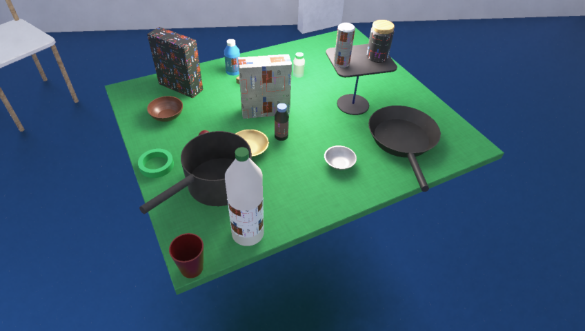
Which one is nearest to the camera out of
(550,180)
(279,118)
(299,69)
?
(279,118)

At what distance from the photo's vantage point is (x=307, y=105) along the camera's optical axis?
154.8 centimetres

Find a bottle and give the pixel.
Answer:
[232,58]

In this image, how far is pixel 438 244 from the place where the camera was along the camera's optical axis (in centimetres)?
216.1

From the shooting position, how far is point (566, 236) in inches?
87.58

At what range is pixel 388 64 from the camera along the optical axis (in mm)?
1395

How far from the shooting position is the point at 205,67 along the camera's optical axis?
1.694 metres

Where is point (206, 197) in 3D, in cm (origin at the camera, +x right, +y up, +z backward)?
(-24.2, -9.1, -118.7)

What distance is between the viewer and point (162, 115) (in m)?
1.474

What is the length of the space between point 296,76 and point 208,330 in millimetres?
1143

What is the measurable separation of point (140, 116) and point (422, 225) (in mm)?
1527

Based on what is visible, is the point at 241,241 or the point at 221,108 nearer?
the point at 241,241

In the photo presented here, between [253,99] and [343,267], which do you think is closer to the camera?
[253,99]

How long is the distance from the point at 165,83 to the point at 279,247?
32.42 inches

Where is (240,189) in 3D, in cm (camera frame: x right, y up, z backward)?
(-11.9, -5.6, -95.7)

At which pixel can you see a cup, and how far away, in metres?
(187,252), 1.069 metres

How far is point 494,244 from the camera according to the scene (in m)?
2.173

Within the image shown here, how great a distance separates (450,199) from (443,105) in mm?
953

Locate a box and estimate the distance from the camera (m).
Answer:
(264,84), 1.393 m

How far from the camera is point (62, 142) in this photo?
257.9 centimetres
